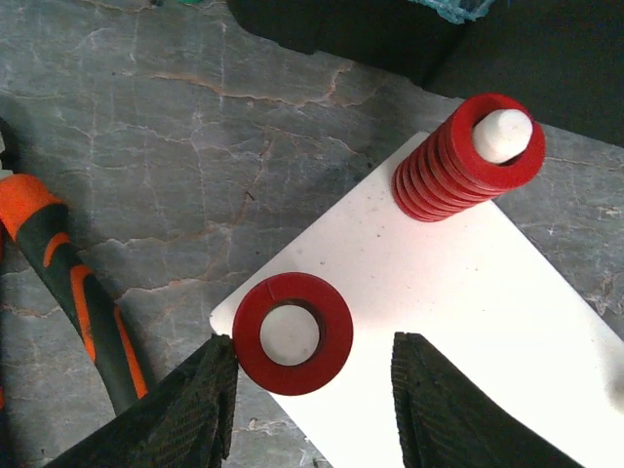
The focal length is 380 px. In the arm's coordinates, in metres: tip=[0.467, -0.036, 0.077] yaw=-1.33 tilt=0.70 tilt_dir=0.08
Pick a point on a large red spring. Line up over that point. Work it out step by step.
Large red spring: pixel (445, 177)
Where the gripper would land: (320, 371)
Gap right in the image ~ 0.038 m
Gap up in the image ~ 0.054 m
Image right, in the arm's axes = (cos(yaw), sin(yaw)) = (cos(-1.33), sin(-1.33)) = (0.238, -0.971)
Image up, in the arm's axes = (-sin(yaw), cos(yaw)) = (0.971, 0.238)
Move = gap right * image right + gap up * image up = 0.038 * (0.238, -0.971) + 0.054 * (0.971, 0.238) = (0.061, -0.024) m
Goal = tip + move = (0.467, -0.036) + (0.061, -0.024) = (0.528, -0.060) m
Length of the move = sqrt(0.061**2 + (-0.024)**2) = 0.066 m
Lined up before the move (within 0.02 m)? 0.066 >= 0.02, so no
